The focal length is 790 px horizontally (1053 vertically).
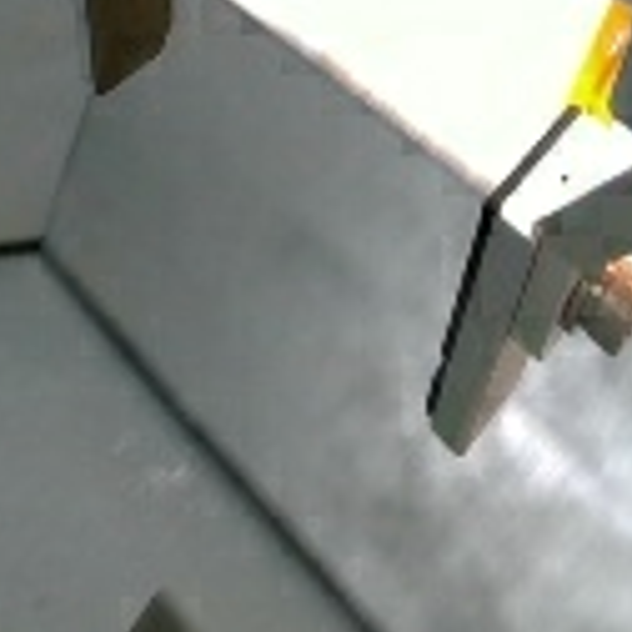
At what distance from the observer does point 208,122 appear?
0.539 metres

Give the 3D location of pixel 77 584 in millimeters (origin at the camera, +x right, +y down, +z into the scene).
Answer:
(-107, 91, 341)

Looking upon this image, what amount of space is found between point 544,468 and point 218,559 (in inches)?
6.82

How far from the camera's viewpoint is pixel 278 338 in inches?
18.41

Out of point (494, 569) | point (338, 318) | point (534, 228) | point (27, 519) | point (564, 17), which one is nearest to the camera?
point (534, 228)

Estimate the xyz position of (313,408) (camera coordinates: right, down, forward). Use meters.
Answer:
(-0.002, 0.040, 0.448)

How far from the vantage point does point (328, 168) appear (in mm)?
513

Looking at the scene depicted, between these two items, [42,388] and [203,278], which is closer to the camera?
[42,388]

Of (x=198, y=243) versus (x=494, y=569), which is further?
(x=198, y=243)

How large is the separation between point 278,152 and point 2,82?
0.610 feet

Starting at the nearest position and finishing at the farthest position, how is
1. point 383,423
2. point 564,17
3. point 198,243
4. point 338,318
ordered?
point 383,423
point 338,318
point 198,243
point 564,17

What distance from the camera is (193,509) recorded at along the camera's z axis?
1.359 feet

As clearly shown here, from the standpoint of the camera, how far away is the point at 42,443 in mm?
394

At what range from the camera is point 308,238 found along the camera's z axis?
493mm

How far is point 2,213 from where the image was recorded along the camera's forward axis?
497mm

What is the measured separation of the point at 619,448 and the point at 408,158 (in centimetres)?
18.2

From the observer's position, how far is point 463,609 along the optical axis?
0.398 m

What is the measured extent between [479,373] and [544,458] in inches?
12.42

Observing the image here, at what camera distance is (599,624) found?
390 millimetres

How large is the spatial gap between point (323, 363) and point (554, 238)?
1.151ft

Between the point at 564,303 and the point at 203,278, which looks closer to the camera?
the point at 564,303

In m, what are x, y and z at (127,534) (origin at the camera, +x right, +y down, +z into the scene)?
(-0.093, 0.081, 0.378)

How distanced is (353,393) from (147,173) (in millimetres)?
189
